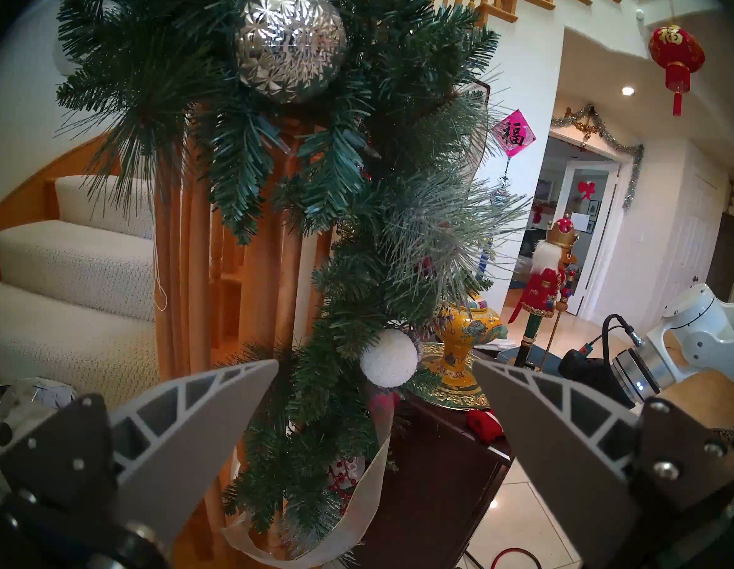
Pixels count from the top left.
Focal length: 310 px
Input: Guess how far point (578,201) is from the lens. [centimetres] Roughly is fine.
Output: Close to 364cm.
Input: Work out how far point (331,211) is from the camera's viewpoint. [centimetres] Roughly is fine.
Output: 23cm from the camera.
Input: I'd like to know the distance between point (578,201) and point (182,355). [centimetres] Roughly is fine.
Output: My estimate is 459cm.
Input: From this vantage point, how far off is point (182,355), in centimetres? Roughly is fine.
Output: 41cm or so.
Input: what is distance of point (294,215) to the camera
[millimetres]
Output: I'd say 242mm.
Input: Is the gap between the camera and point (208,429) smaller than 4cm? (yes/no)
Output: No.
